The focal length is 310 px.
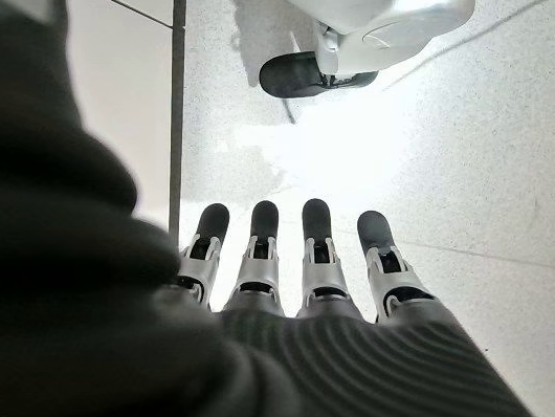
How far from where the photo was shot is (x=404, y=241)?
0.585 m

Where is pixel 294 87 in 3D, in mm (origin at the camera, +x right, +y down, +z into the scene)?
(25, -183, 476)

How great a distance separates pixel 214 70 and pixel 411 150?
35.7cm

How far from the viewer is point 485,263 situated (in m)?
0.572

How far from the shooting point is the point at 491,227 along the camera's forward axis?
0.553m

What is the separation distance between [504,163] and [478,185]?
0.162 ft

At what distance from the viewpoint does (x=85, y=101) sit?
0.294m

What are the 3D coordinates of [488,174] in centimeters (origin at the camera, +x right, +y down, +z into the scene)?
(34.7, -5.6, 52.9)

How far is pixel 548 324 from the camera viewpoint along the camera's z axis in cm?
58.6

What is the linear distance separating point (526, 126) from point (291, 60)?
37.7cm

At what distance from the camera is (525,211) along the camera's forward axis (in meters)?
0.537

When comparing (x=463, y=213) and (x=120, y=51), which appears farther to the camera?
(x=463, y=213)

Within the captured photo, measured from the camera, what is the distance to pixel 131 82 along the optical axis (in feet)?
1.169

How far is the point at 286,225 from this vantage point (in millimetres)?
599

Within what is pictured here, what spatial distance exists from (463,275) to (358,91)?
383 millimetres

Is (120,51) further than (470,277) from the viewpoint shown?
No

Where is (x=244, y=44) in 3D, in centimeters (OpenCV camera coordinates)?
(-5.4, -26.6, 50.6)

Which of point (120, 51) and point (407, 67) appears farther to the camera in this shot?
point (407, 67)

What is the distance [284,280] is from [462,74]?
46.6 centimetres

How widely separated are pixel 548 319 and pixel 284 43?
0.679 m

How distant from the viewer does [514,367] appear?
61.9 centimetres
